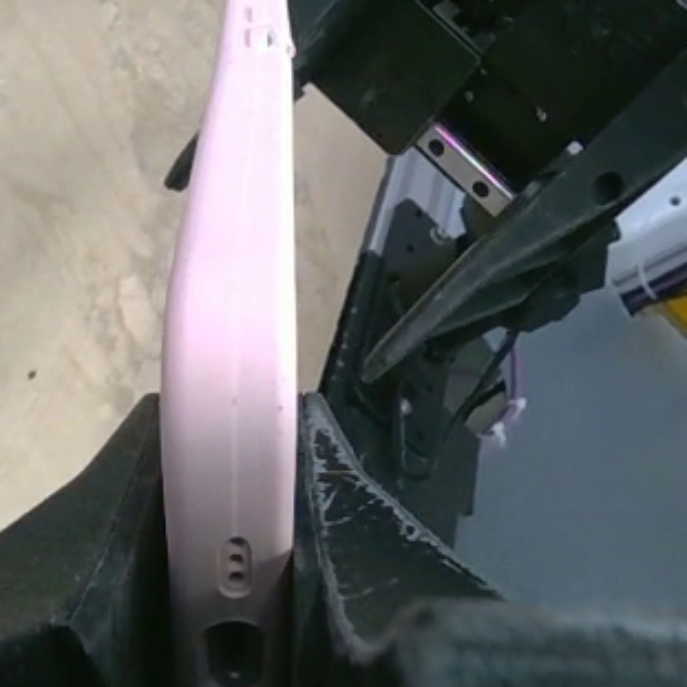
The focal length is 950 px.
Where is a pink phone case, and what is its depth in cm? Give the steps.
Pixel: (226, 363)
Endpoints: (162, 371), (294, 371)
Apparent span = 294 − 162 = 132 px
Actual span ≈ 1.3 cm
Distance from the camera = focal length × actual span / apparent span = 950 × 1.3 / 132 = 9.4 cm
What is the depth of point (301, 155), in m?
0.652
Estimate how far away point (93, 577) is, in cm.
7.7
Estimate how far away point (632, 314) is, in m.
0.899
